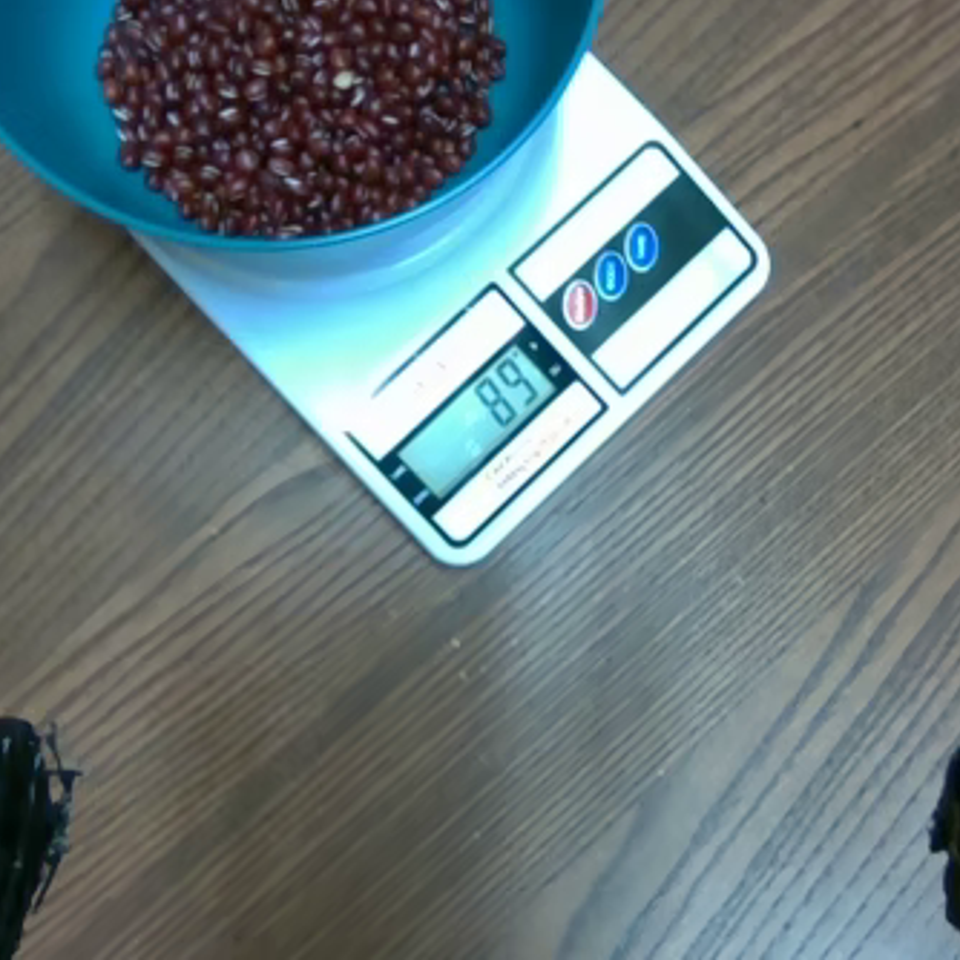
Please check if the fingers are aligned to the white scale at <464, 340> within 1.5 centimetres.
no

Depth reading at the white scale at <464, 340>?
29.8 centimetres

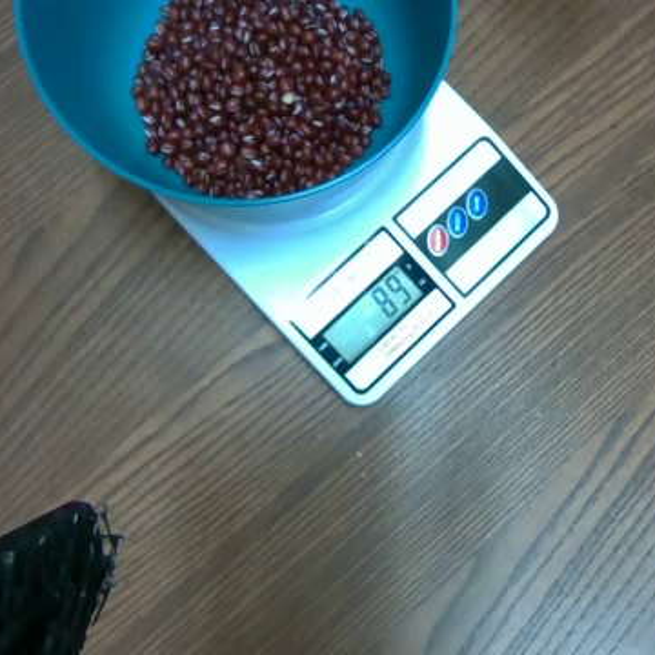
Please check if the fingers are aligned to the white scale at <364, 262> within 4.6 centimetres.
yes

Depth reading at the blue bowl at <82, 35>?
24.8 centimetres

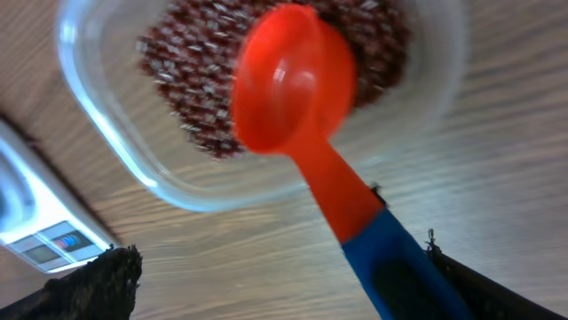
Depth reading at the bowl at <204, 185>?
24.5 centimetres

